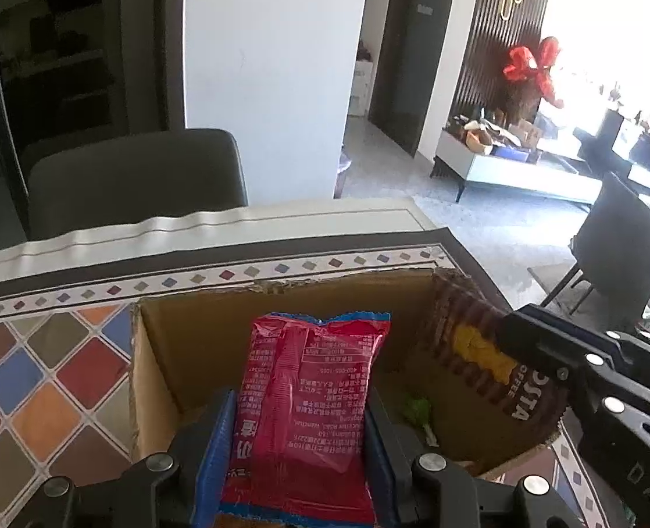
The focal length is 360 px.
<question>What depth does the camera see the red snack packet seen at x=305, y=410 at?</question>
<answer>4.1 in.</answer>
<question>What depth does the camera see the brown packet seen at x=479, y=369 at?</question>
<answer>9.5 in.</answer>
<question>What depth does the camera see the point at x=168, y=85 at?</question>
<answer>39.2 in.</answer>
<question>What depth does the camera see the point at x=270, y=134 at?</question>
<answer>49.6 in.</answer>
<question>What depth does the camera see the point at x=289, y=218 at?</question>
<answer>21.8 in.</answer>
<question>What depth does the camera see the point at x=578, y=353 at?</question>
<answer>3.9 in.</answer>
